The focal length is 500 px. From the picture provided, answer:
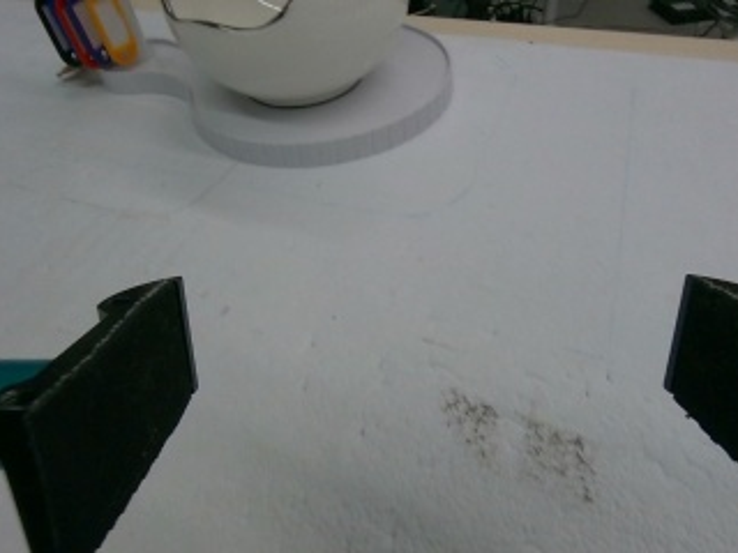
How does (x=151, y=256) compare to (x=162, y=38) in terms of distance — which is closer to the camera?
(x=151, y=256)

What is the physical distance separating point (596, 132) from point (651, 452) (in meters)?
0.182

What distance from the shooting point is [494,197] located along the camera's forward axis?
0.798ft

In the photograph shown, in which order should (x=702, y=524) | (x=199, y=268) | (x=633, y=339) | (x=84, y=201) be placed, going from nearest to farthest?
(x=702, y=524) < (x=633, y=339) < (x=199, y=268) < (x=84, y=201)

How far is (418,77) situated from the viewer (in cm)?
30.2

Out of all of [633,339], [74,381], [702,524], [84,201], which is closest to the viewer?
[74,381]

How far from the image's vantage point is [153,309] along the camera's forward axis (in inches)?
3.10

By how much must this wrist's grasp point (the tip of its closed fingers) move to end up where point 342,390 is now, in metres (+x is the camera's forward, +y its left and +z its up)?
(0.068, 0.020, -0.035)

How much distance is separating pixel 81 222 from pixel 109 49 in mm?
145

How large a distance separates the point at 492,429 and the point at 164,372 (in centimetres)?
11.7

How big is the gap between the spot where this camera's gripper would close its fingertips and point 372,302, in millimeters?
94

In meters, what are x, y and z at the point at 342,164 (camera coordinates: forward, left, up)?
(0.273, 0.014, 0.061)

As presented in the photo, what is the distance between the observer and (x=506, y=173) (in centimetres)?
25.4

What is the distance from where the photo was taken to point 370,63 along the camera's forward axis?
0.893 ft

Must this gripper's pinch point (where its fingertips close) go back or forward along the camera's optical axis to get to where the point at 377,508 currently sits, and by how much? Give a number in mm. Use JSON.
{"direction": "forward", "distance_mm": 39}

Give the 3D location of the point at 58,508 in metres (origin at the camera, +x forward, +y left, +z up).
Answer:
(0.057, 0.035, -0.026)

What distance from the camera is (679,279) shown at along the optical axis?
0.199 metres

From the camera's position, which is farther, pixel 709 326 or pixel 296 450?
pixel 296 450

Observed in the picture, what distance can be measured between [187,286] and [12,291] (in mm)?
83

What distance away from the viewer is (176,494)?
0.160 metres

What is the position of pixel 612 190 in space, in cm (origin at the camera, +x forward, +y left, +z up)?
(23.9, -11.7, 4.2)

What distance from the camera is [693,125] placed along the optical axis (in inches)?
10.61

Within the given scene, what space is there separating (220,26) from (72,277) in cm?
13.6

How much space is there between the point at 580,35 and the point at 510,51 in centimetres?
8.5

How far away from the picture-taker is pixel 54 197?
0.277 m

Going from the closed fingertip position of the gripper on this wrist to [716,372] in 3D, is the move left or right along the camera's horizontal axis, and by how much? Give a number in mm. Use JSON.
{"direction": "right", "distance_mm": 47}

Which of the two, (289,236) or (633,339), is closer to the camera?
(633,339)
